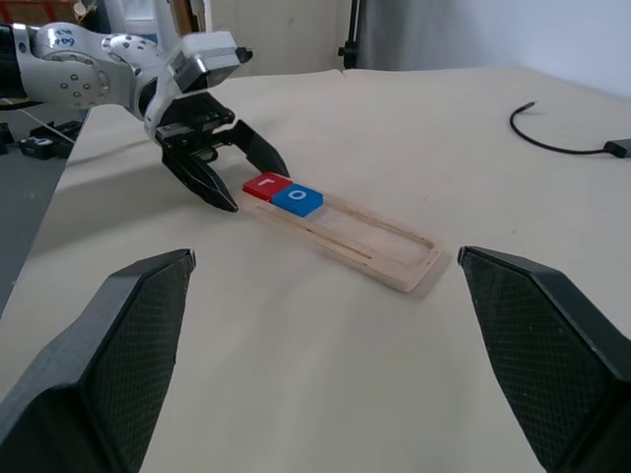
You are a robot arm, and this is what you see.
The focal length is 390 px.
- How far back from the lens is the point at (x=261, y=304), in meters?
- Looks like 0.247m.
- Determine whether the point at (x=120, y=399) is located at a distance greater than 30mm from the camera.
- yes
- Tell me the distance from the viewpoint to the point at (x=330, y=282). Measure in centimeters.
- 26.4cm from the camera.
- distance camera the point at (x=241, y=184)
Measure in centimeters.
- About 36.1cm.
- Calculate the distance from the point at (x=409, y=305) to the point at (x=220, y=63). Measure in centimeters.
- The distance is about 20.7cm.
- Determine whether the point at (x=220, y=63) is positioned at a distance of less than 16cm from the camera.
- no
